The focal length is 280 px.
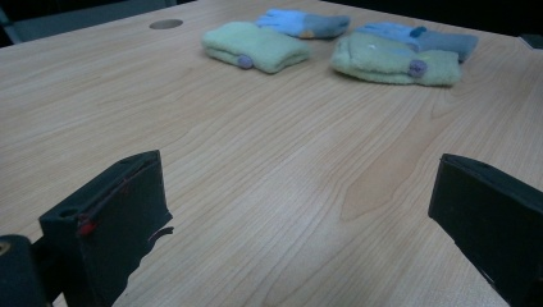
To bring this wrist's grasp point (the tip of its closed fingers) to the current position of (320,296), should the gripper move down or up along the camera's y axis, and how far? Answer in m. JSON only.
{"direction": "down", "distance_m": 0.054}

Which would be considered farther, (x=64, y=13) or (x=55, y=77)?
(x=64, y=13)

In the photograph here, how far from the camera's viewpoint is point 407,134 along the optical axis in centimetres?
20.3

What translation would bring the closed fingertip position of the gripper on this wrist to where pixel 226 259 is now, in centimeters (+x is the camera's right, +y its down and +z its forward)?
(-3.1, 4.3, 2.0)

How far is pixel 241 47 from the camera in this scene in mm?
291

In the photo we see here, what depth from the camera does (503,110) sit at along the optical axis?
22.4cm

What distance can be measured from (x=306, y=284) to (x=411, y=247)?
5.6cm

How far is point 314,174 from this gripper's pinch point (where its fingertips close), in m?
0.063

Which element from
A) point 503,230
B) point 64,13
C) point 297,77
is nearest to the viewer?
point 503,230

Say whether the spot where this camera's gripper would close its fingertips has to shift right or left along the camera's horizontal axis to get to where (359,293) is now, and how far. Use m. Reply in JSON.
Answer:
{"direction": "right", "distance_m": 0.029}

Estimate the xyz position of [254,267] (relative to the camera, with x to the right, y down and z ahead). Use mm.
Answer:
(-8, 54, 130)

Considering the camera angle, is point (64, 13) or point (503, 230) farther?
point (64, 13)

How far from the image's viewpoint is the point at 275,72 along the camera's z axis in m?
0.283

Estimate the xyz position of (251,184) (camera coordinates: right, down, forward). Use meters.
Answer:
(-0.012, 0.019, 0.169)

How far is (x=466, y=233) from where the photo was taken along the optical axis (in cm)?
7.6

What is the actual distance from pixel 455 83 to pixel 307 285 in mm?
242

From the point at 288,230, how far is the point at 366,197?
1.99 inches

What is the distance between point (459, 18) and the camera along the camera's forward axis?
17.43 inches

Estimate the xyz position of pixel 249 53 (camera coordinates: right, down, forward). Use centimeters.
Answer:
(-2.3, -10.4, 28.6)

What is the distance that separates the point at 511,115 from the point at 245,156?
21.3 centimetres

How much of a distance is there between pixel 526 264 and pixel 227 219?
121 millimetres

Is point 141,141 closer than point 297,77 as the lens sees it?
Yes

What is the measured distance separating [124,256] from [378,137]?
0.178 m

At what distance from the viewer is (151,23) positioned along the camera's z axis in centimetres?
42.6

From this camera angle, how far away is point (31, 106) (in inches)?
9.70

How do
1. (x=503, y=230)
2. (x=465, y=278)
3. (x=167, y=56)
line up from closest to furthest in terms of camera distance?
(x=503, y=230), (x=465, y=278), (x=167, y=56)

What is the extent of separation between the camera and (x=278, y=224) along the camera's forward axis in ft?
0.484
